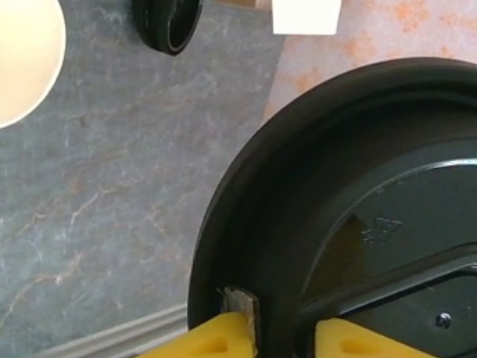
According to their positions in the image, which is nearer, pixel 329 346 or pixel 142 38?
pixel 329 346

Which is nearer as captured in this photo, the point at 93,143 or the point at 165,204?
the point at 93,143

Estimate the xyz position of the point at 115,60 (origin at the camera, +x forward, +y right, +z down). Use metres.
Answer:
(0.517, -0.115, -0.112)

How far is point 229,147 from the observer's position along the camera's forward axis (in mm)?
758

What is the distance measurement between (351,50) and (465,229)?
0.77 metres

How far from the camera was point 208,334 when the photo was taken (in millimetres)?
84

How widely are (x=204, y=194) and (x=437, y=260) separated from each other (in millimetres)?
653

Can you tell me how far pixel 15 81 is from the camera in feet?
1.05

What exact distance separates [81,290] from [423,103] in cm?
53.9

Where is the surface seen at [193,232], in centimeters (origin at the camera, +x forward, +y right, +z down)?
(74.4, -5.9, 7.1)

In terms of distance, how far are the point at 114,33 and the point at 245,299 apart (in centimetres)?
45.9

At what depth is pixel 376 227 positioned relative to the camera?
90mm

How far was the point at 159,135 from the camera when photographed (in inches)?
24.02

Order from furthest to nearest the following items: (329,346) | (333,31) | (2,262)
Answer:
(333,31) → (2,262) → (329,346)

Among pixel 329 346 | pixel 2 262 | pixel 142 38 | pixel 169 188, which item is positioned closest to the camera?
pixel 329 346

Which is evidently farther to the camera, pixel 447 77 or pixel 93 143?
pixel 93 143

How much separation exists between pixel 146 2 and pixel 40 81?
204mm

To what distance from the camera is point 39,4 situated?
0.30 meters

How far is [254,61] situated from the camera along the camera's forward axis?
74.3cm

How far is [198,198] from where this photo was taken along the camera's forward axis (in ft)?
2.39

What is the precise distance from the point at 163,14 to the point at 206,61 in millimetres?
160

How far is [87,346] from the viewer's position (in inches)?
24.41

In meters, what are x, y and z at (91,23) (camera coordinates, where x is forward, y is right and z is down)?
(0.476, -0.128, -0.135)
